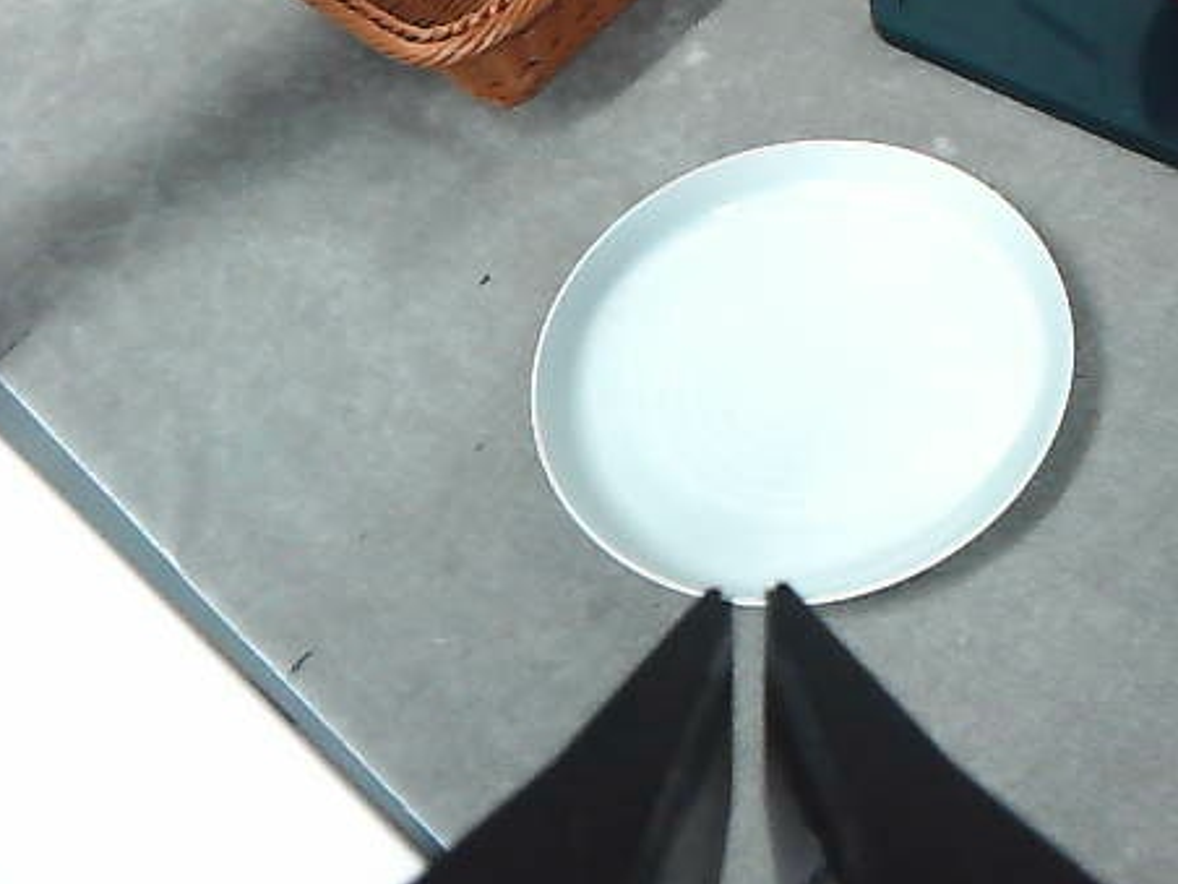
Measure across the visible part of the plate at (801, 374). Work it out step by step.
Actual span: about 18.4 cm
Opposite edges: (532, 372), (1069, 372)
Apparent span = 1069 - 532 = 537 px
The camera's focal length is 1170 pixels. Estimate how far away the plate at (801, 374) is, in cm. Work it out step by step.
Distance from the camera = focal length * actual span / apparent span = 1170 * 18.4 / 537 = 40.1 cm
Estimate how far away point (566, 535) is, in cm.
39.8
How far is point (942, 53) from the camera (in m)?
0.474
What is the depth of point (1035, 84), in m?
0.453
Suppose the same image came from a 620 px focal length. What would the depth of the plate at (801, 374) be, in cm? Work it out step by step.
Distance from the camera = focal length * actual span / apparent span = 620 * 18.4 / 537 = 21.2 cm
